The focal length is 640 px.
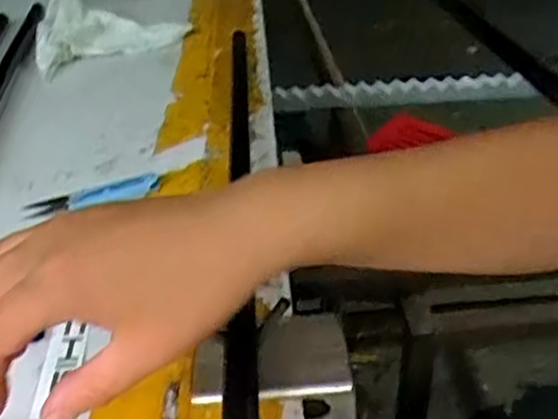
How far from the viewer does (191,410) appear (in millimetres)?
329

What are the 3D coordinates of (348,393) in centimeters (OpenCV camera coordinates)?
(3.6, 9.5, 33.1)

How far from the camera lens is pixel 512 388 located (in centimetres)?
115.7

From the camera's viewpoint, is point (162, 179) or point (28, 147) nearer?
point (162, 179)

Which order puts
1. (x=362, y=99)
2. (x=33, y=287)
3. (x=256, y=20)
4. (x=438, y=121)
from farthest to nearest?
(x=438, y=121)
(x=362, y=99)
(x=256, y=20)
(x=33, y=287)

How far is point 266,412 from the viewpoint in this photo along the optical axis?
32.7 cm

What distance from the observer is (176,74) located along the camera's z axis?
2.202 feet

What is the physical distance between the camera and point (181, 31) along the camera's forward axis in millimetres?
748

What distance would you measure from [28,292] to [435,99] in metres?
0.84

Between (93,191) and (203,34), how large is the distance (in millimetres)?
360

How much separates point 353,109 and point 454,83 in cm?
16.1

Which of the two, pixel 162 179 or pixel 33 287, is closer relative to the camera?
pixel 33 287

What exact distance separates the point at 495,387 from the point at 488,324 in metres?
0.64

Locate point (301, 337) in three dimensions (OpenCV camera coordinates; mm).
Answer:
(13, 71, 356)

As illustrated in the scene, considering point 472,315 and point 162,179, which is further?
point 472,315

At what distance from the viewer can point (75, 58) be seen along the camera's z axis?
0.72 metres

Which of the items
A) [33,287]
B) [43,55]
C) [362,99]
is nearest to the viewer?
[33,287]

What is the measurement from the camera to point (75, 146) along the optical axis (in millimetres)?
561

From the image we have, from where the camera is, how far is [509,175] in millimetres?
312

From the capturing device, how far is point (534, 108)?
0.97 metres

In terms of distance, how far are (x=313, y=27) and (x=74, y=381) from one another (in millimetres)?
1315

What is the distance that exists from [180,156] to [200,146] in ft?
0.07

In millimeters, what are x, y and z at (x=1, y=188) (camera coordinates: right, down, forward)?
(-221, -17, 508)
